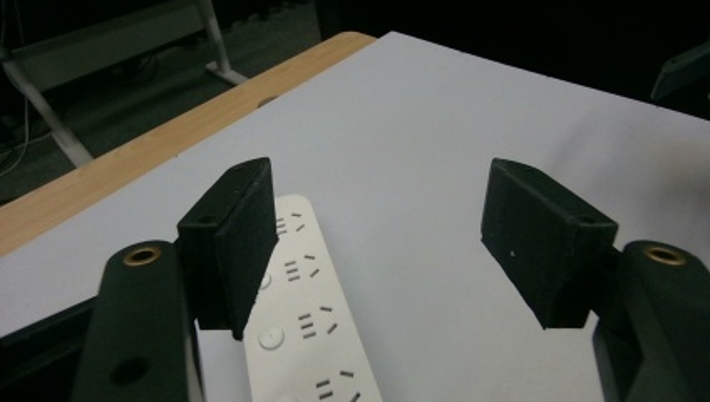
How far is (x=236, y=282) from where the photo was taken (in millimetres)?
79

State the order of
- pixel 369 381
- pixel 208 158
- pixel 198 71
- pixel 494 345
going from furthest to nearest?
pixel 198 71
pixel 208 158
pixel 494 345
pixel 369 381

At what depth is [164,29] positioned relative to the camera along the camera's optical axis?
162.4 centimetres

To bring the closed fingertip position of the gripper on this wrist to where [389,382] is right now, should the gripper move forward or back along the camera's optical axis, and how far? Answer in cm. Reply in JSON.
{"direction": "forward", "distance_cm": 12.4}

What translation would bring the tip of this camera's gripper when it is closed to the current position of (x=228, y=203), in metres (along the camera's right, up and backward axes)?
(-0.033, -0.005, 0.027)

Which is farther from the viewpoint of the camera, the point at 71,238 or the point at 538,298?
the point at 71,238

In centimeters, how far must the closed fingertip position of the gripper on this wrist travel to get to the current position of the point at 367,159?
27.4

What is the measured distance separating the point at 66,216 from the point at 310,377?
30.7 cm

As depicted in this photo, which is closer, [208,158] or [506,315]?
[506,315]

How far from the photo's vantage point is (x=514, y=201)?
3.80 inches

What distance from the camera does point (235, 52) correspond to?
2.050m

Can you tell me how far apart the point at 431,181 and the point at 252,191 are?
28.4cm

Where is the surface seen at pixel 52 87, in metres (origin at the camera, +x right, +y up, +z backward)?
(-1.269, 0.476, -1.512)

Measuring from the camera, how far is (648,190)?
13.06 inches

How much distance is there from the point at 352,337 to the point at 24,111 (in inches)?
71.60

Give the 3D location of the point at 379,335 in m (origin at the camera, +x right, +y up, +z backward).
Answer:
(0.017, -0.093, -0.252)

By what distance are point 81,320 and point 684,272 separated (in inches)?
4.41

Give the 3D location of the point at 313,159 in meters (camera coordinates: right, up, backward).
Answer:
(-0.043, 0.043, -0.382)

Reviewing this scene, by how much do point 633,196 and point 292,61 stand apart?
0.478 meters

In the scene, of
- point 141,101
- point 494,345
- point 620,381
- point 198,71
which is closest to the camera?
point 620,381

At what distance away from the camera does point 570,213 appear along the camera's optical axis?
78mm

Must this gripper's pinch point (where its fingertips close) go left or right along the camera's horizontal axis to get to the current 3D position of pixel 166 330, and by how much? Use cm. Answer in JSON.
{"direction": "left", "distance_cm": 3.3}

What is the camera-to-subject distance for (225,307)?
0.250 ft

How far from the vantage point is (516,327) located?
253mm

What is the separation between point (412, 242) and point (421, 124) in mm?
168

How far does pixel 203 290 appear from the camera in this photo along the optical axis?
0.246 feet

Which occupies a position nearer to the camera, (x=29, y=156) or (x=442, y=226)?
(x=442, y=226)
